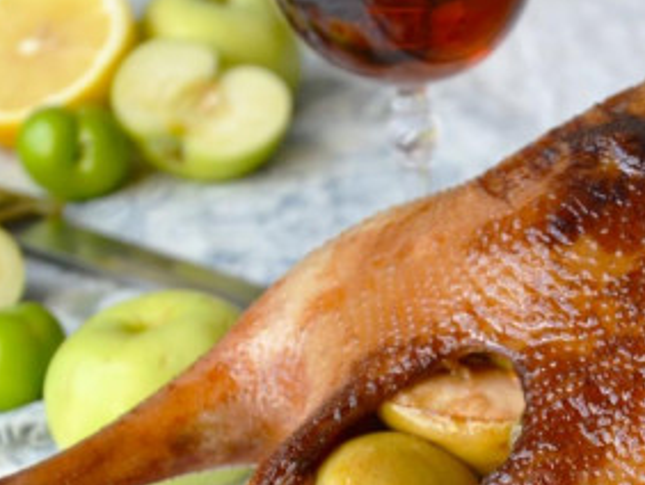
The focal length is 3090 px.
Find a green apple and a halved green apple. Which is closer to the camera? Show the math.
Green apple: pixel (136, 371), depth ≈ 95.8 cm
Halved green apple: pixel (200, 110), depth ≈ 118.6 cm
Compare the depths: 95.8 < 118.6
Closer: green apple
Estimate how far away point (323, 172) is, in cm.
120.6
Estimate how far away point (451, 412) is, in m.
0.815
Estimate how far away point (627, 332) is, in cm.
78.1
